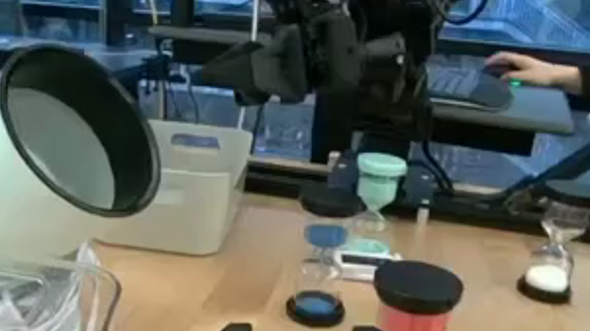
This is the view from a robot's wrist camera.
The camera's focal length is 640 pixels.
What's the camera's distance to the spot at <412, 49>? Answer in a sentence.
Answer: The camera is 25.9 inches from the spot at <412, 49>.
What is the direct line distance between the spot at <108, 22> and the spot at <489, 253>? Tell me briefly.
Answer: Roughly 126.8 inches in a straight line.
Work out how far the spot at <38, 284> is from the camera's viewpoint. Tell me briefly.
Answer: Approximately 15.1 inches.
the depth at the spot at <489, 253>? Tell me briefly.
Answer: Roughly 26.3 inches from the viewpoint.
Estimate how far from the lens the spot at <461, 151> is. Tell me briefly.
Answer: Somewhere near 44.9 inches.
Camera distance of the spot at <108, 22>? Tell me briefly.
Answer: Estimated at 138.4 inches.
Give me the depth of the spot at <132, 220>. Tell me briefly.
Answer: About 22.4 inches.
